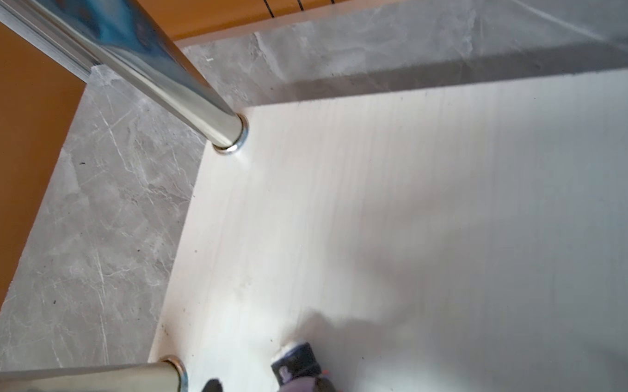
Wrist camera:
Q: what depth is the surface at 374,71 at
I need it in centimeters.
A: 27.8
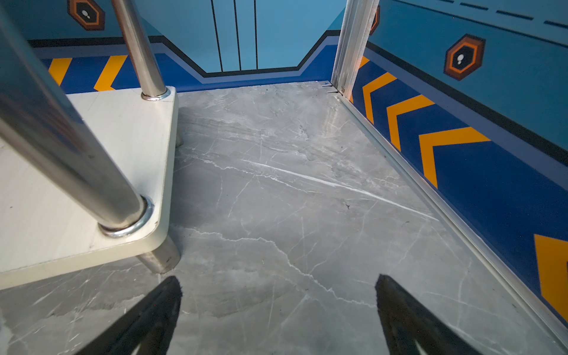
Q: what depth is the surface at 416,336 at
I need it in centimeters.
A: 6.8
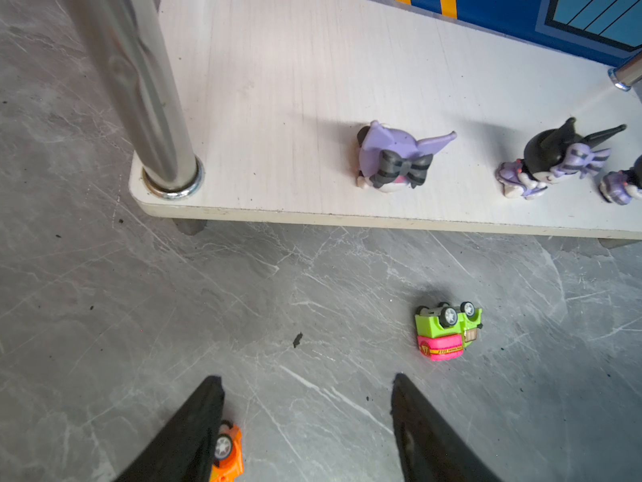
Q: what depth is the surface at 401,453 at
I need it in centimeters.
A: 9.1
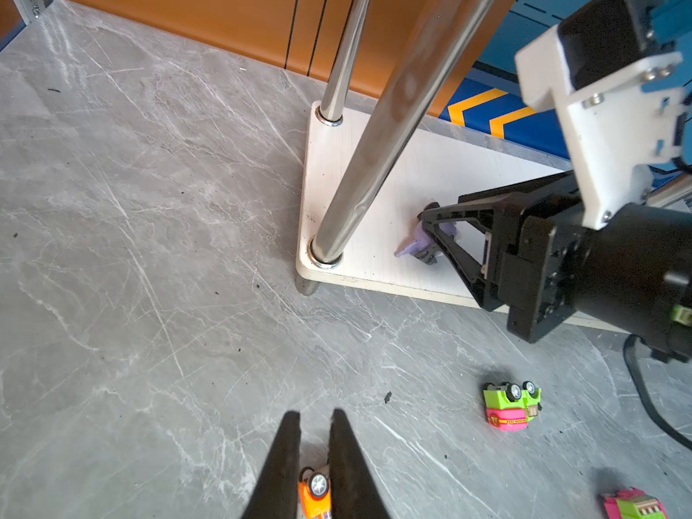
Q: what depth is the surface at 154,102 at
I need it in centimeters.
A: 33.9
